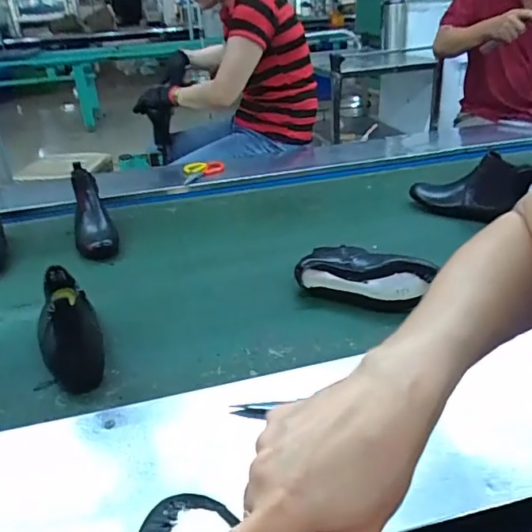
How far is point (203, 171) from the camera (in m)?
1.341
